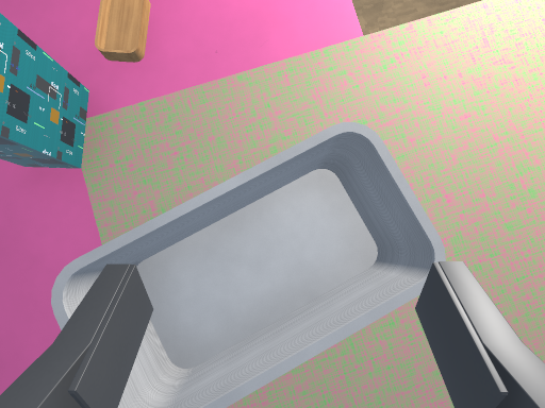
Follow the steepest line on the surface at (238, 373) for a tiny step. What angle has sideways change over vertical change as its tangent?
0 degrees

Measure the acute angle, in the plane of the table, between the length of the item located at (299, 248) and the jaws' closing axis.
28 degrees

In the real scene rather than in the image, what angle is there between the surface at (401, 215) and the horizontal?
90 degrees

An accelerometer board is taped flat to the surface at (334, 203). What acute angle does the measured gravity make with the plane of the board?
90 degrees

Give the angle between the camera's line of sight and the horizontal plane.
83 degrees

